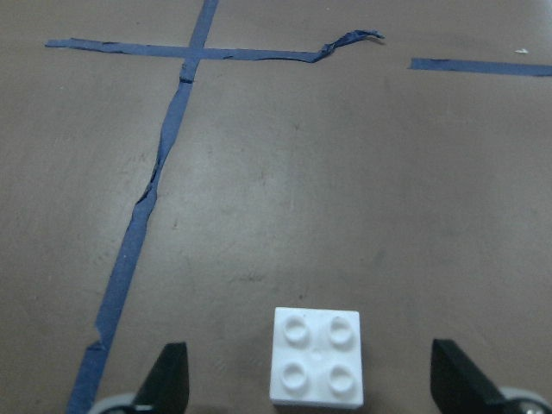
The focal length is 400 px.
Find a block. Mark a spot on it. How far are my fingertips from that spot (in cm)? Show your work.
Where the fingertips would meet: pixel (308, 354), depth ~ 16.0 cm
Block: pixel (316, 361), depth ~ 13.9 cm
Forward = object depth - fingertip depth = 13.9 - 16.0 = -2.1 cm
Right of the fingertips ~ 0.2 cm
Down from the fingertips ~ -0.5 cm
Distance = sqrt(forward**2 + right**2 + down**2) = sqrt((-2.1)**2 + 0.2**2 + (-0.5)**2) = 2.2 cm
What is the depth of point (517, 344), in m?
0.160
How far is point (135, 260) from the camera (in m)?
0.185
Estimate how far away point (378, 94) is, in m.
0.233
